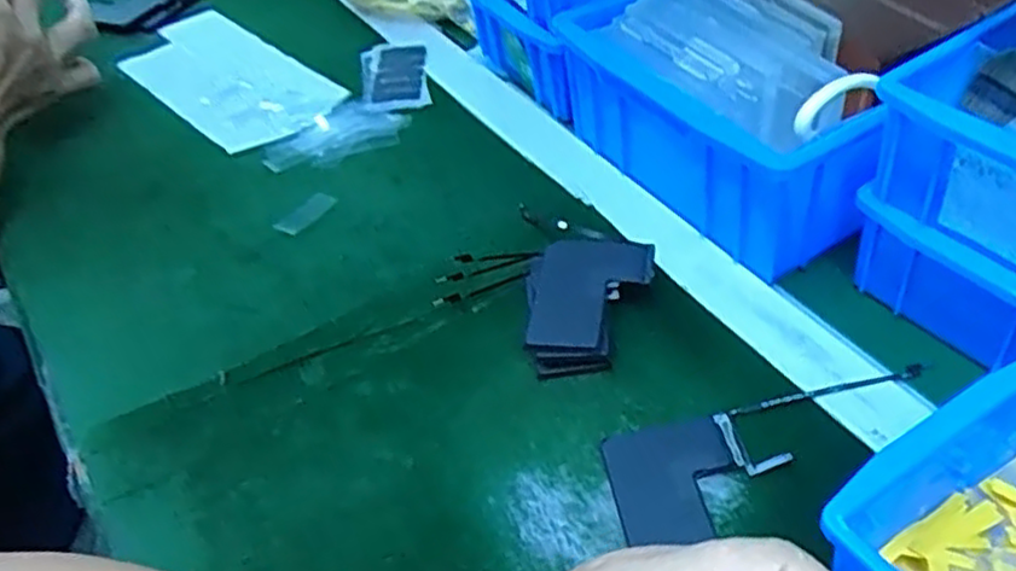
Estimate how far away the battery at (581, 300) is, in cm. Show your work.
Edges: (527, 278), (652, 278)
True span ≈ 6.4 cm
Span in pixels = 652 - 527 = 125 px
Focal length ≈ 820 px
Depth = focal length * true span / span in pixels = 820 * 6.4 / 125 = 42.0 cm
